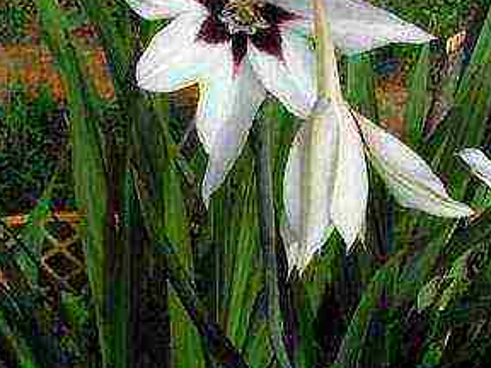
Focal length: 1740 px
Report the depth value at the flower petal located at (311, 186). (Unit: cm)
45.4 centimeters
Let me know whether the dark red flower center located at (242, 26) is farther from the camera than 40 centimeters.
yes
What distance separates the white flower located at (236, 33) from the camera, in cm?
50.2 centimeters
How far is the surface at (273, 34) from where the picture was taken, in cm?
49.8 centimeters
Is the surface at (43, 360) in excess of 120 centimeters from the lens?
no
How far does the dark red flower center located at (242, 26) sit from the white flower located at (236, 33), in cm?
0.3 centimeters
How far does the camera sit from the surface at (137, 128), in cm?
60.6 centimeters
